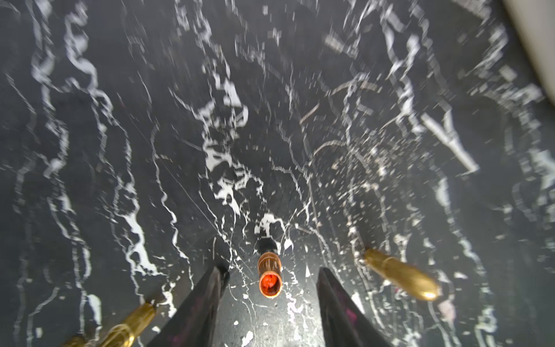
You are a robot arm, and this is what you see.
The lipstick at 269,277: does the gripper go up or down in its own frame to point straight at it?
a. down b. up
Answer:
a
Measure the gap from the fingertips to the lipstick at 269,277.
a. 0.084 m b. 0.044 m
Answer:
b
